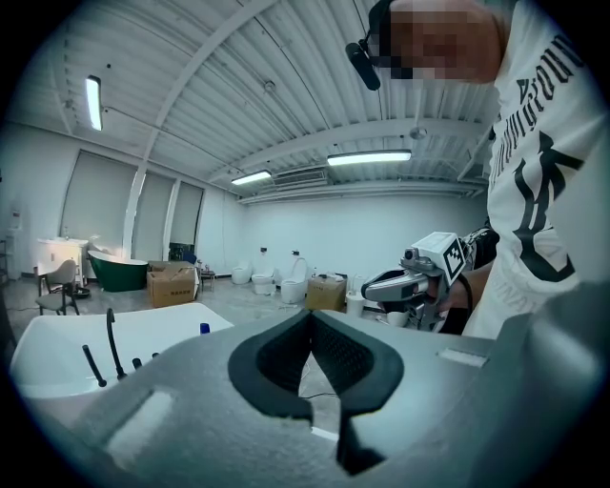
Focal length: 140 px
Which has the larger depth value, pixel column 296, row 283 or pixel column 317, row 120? pixel column 296, row 283
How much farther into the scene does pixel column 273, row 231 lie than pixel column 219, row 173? 1.26 m
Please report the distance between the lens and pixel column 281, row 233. 4.32 m
